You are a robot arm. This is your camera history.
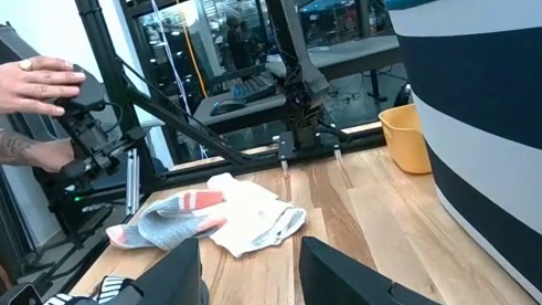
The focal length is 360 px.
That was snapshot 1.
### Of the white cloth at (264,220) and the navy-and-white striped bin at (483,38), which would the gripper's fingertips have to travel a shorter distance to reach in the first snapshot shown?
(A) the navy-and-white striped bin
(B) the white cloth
(A) the navy-and-white striped bin

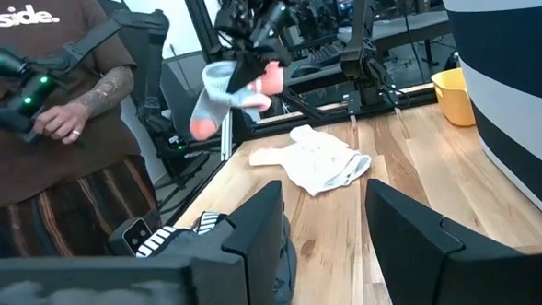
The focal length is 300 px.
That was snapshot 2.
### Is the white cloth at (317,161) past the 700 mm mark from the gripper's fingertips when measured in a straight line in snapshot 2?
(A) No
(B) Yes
(A) No

